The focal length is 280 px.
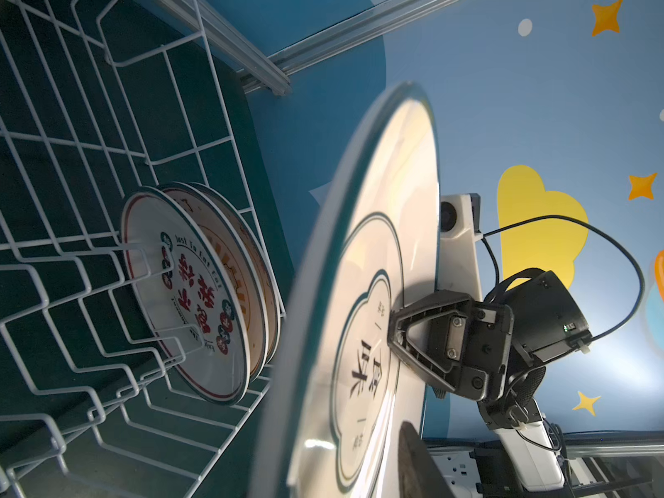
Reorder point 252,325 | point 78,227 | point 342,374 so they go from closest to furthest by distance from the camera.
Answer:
1. point 342,374
2. point 252,325
3. point 78,227

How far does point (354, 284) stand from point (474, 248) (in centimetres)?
15.4

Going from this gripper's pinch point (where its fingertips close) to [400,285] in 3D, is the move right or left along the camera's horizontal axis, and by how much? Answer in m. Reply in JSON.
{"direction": "right", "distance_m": 0.034}

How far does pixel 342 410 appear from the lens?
9.0 cm

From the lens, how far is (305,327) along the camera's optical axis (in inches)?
2.45

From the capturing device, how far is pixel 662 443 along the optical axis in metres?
0.588

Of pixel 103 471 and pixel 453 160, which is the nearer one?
pixel 103 471

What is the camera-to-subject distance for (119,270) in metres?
0.303

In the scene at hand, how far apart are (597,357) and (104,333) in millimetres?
962

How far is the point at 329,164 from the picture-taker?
27.95 inches

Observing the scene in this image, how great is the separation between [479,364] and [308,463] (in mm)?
161

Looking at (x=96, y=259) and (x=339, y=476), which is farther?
(x=96, y=259)

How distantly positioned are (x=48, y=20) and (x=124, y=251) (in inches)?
8.24

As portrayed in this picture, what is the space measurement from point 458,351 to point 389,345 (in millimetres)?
68

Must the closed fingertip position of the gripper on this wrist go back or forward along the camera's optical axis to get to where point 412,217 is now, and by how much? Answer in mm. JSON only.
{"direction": "forward", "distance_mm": 54}

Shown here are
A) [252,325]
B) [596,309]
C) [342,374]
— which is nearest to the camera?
[342,374]

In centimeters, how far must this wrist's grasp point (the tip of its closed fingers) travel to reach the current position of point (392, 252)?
7.3

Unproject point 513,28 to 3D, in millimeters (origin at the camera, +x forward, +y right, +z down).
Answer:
(571, 361, -402)

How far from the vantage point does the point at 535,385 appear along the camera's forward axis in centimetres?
25.4

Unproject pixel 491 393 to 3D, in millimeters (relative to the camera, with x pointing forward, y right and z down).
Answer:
(179, 111, 94)

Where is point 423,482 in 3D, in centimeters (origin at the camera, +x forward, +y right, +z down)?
(6.1, 2.2, 5.2)

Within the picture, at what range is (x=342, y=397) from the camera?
0.089 meters

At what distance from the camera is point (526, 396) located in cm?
25.9

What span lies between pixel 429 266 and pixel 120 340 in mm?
312

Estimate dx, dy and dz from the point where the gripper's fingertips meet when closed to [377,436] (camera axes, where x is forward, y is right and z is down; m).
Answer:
(0.044, 0.019, 0.029)

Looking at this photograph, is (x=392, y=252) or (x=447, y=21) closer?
(x=392, y=252)

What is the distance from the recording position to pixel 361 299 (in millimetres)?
97
